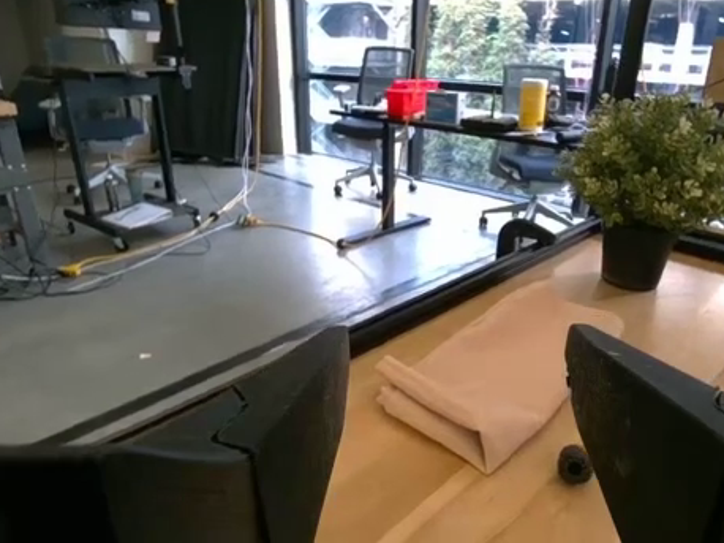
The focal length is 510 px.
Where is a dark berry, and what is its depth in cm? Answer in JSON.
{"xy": [576, 464], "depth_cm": 32.1}
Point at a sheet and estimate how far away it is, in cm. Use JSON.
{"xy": [498, 379], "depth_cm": 40.7}
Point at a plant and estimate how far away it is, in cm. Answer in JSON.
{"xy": [661, 173], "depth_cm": 51.6}
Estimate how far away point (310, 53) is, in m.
4.542
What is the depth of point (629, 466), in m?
0.080
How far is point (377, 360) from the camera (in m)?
0.439
